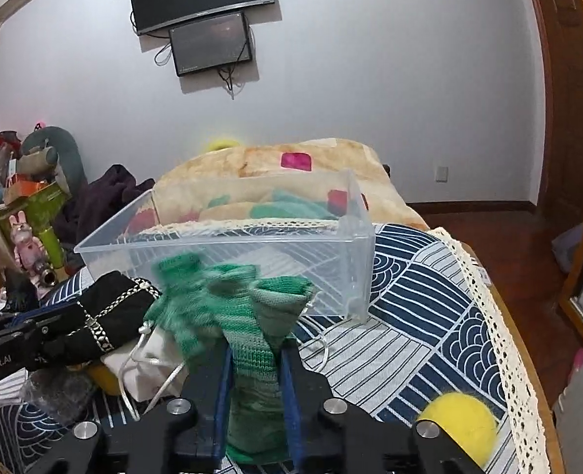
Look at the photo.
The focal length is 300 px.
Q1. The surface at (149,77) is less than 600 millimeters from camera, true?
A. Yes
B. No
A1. B

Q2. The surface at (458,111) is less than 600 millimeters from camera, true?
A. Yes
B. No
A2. B

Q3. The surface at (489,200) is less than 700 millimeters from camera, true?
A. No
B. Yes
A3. A

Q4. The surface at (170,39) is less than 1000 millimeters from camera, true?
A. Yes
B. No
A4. B

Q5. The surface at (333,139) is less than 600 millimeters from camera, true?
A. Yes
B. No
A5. B

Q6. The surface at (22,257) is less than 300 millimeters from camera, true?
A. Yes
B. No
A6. B

